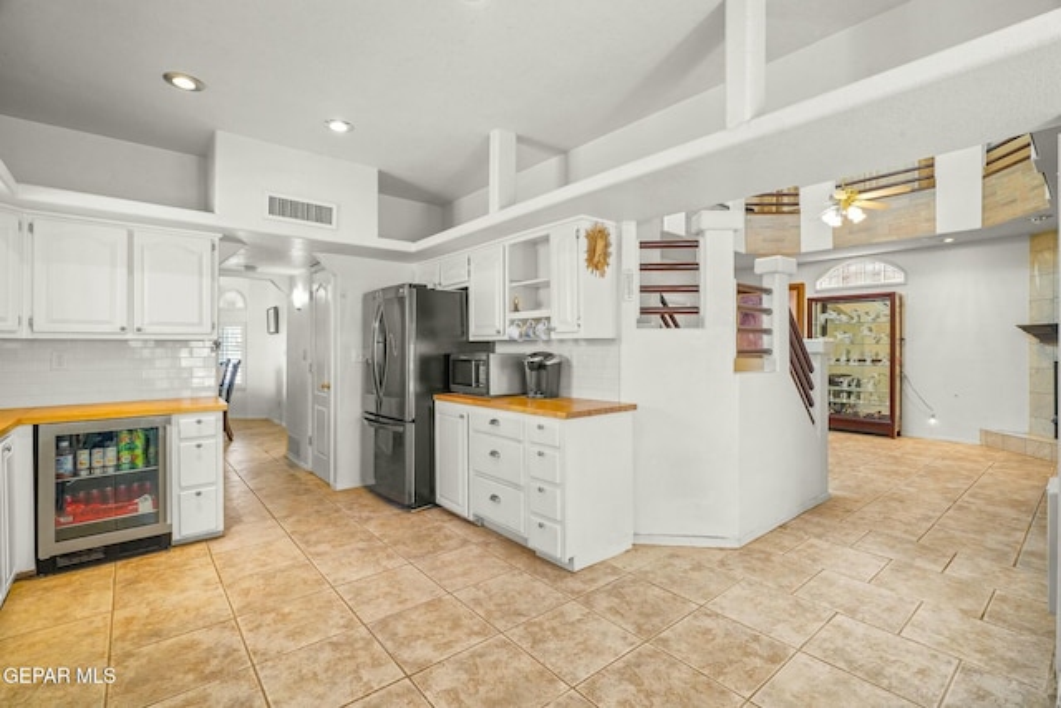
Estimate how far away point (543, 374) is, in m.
3.764
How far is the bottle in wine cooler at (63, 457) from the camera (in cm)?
309.4
